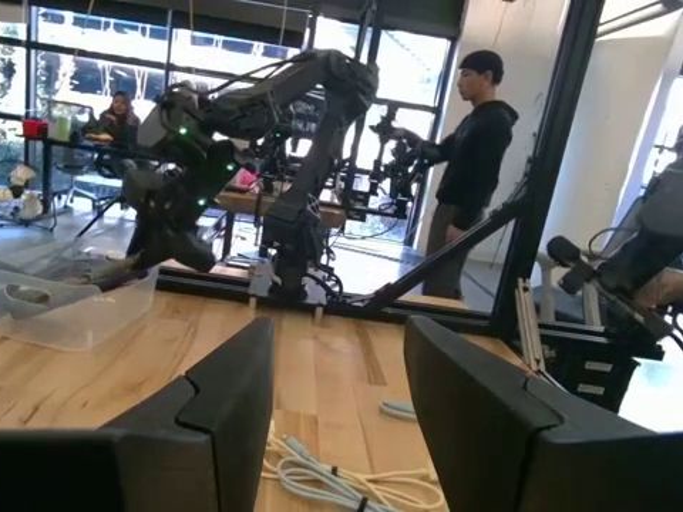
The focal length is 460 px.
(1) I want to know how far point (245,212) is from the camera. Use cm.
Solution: roughly 193.9 centimeters
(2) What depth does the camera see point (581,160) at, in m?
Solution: roughly 3.816 meters
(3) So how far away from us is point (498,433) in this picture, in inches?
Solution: roughly 2.7 inches
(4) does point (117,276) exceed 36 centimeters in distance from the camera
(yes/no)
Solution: yes
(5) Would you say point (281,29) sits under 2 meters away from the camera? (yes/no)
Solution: no
